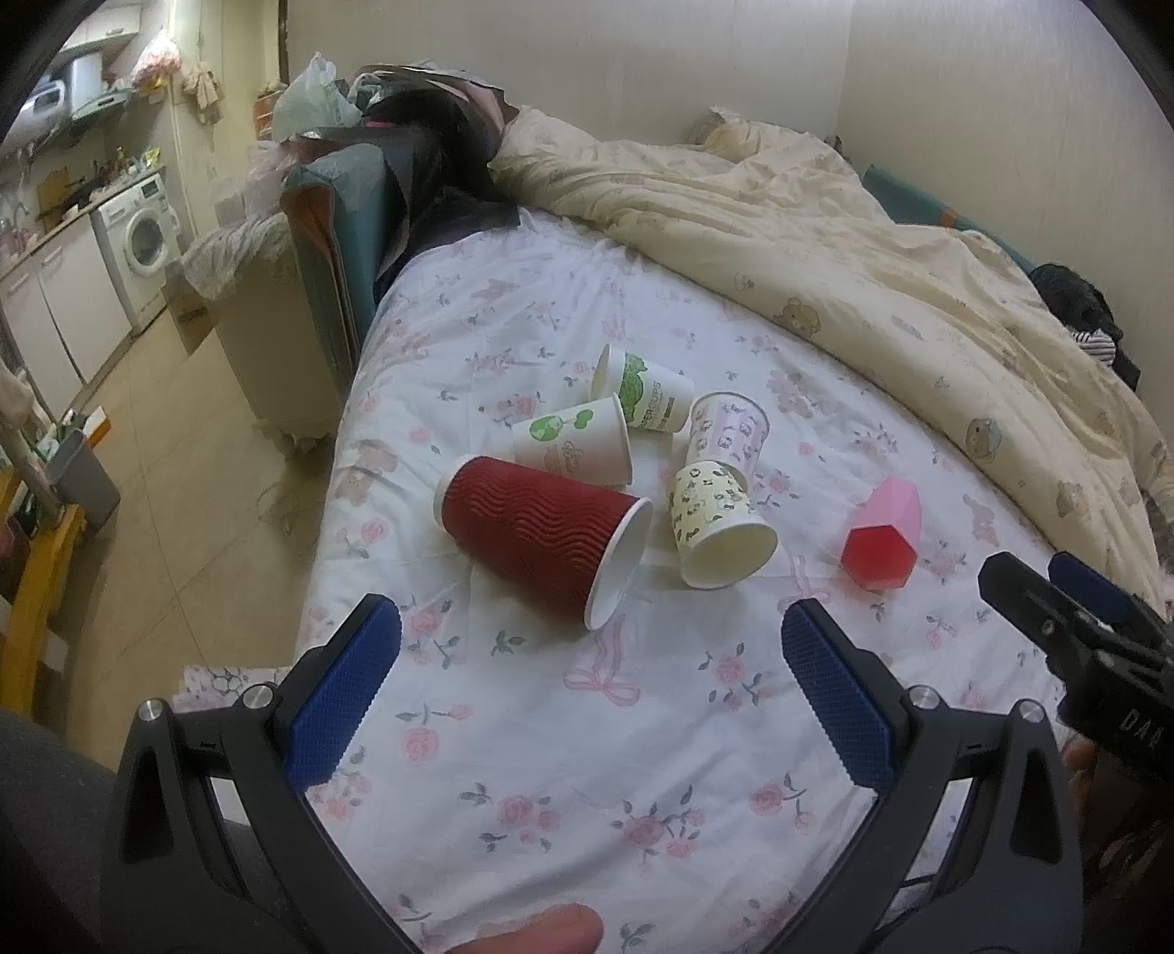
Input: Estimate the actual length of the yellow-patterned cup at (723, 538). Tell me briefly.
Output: I make the yellow-patterned cup at (723, 538) about 8.9 centimeters.
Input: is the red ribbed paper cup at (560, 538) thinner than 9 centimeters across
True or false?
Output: true
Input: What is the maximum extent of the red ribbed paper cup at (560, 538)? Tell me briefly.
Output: around 13.9 centimeters
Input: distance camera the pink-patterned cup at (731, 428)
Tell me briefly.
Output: Roughly 33.8 centimeters.
